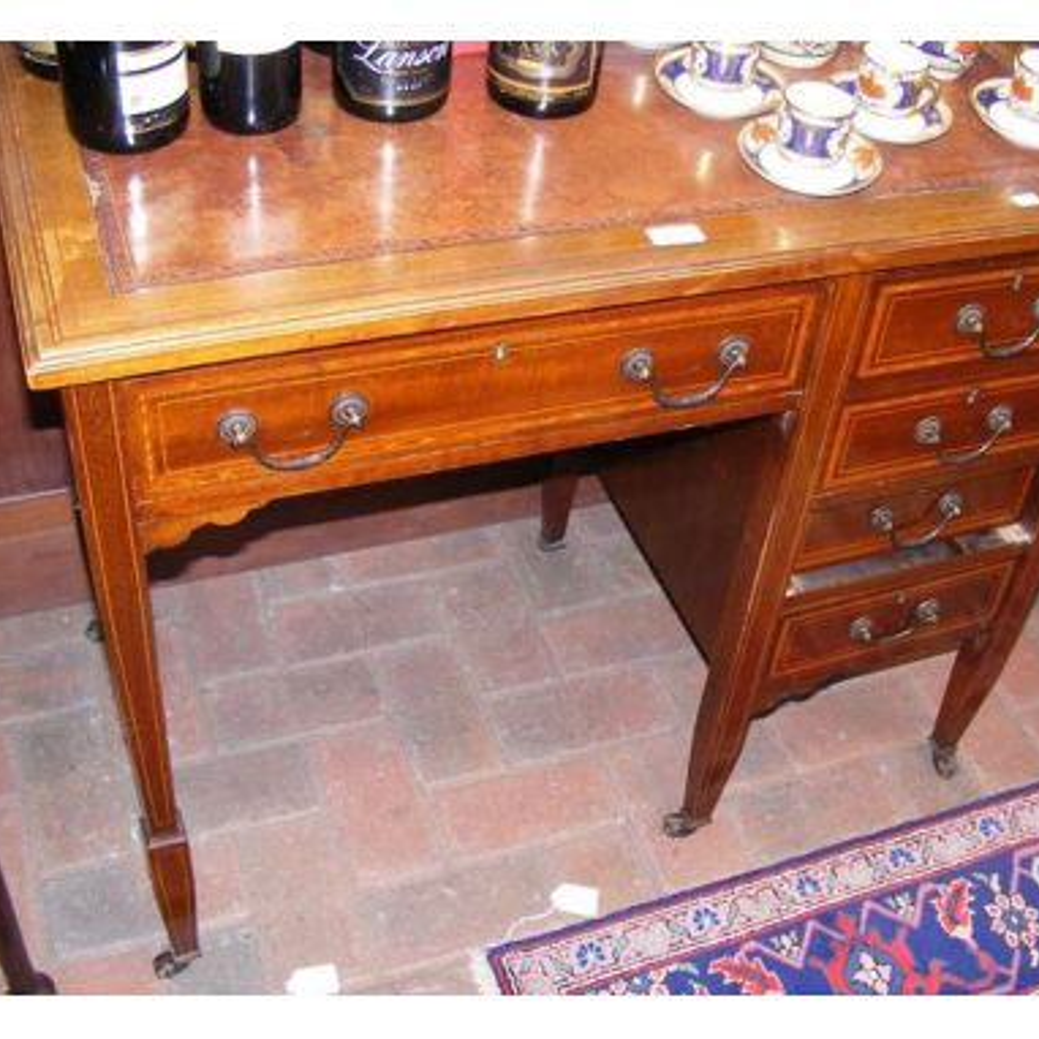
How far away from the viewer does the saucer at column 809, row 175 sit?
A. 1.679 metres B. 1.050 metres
A
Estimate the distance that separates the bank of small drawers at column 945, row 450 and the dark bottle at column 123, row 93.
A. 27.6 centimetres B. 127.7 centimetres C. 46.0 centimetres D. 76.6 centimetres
D
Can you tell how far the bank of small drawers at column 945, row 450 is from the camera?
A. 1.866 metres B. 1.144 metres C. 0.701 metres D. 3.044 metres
A
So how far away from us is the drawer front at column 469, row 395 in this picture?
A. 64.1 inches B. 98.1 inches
A
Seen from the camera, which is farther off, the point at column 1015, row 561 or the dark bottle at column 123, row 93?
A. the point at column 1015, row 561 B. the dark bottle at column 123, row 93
A
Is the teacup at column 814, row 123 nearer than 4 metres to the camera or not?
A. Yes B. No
A
